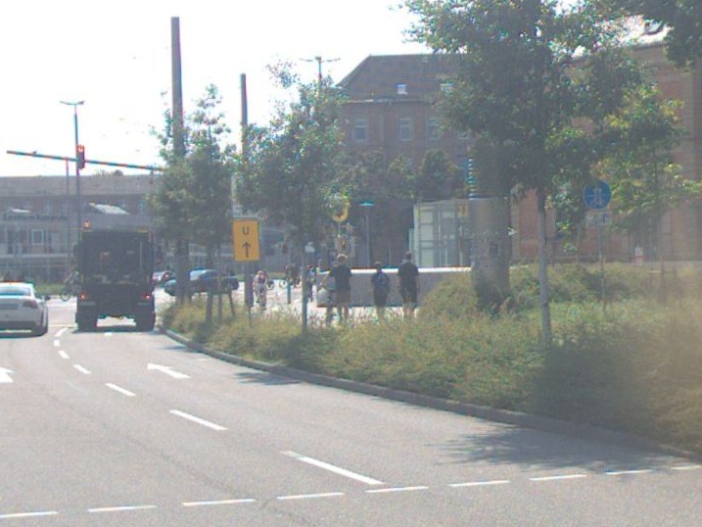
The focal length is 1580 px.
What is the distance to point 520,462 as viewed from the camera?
13692 mm

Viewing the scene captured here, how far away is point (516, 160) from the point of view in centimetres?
1780

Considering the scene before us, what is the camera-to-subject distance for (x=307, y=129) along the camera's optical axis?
29.0 metres

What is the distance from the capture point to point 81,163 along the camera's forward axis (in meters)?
59.8

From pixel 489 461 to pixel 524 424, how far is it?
3435mm

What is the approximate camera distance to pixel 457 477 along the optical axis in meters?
12.8

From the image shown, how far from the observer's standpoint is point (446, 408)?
1956 cm

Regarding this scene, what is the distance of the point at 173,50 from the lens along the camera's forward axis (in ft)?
200

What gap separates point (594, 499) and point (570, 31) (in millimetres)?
8083

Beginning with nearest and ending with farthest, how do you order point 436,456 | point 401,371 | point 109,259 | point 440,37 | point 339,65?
1. point 436,456
2. point 440,37
3. point 401,371
4. point 339,65
5. point 109,259

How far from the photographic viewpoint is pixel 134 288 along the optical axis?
51.5 m

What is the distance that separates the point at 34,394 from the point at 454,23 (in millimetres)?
9645

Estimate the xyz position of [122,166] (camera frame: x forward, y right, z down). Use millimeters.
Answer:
(60357, -8445, -3445)

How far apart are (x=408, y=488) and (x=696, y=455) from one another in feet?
9.68

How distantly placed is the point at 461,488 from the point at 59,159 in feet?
162

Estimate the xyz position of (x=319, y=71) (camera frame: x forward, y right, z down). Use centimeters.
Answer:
(3008, -58, -346)

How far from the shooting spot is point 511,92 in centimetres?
1785

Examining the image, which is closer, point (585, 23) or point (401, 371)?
point (585, 23)

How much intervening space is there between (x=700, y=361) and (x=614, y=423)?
1124 mm

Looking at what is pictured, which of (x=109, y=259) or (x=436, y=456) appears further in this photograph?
(x=109, y=259)

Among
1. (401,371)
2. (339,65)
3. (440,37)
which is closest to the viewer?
(440,37)

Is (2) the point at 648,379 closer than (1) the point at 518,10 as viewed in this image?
Yes

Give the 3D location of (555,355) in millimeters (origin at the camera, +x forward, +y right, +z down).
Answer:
(16882, 2196, 942)
